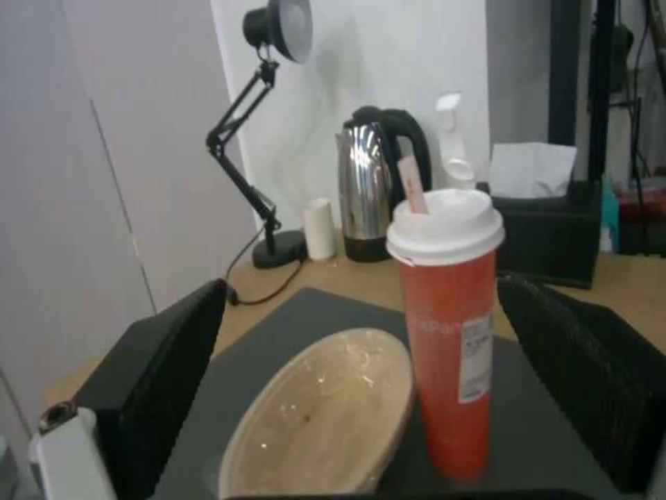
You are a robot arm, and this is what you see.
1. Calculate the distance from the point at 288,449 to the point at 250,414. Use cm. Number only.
4.8
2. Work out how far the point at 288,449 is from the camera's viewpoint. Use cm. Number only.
33.8
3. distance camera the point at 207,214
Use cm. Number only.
118.4
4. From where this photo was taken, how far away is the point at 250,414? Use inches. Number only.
13.0
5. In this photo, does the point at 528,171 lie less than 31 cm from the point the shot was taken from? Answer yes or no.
No
